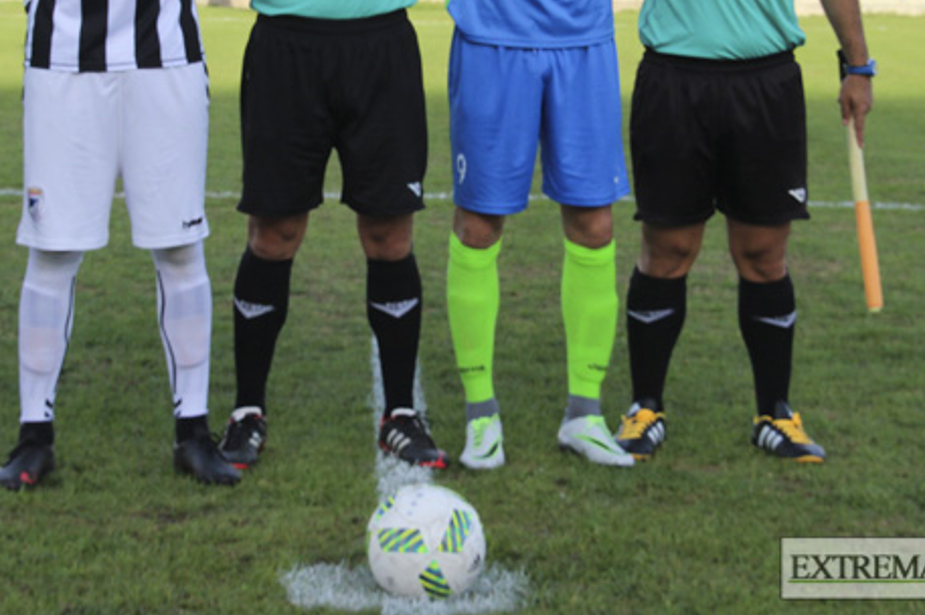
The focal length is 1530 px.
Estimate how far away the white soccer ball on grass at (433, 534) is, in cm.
353.1
